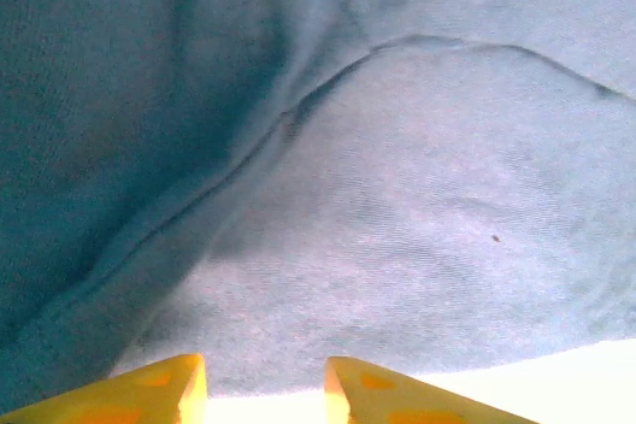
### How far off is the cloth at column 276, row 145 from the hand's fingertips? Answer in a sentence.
The Euclidean distance from the gripper fingertips to the cloth at column 276, row 145 is 5 cm.

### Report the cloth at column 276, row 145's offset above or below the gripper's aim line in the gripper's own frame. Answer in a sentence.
For the arm to point straight at the cloth at column 276, row 145, its up/down shift in the end effector's frame is 4 cm up.

